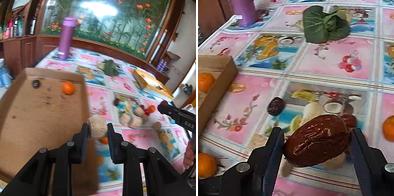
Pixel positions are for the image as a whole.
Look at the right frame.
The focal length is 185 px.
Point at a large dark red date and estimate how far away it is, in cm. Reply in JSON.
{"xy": [318, 141], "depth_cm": 10.2}
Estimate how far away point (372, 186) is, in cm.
6.6
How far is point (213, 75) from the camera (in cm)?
33.0
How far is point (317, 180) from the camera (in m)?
0.18
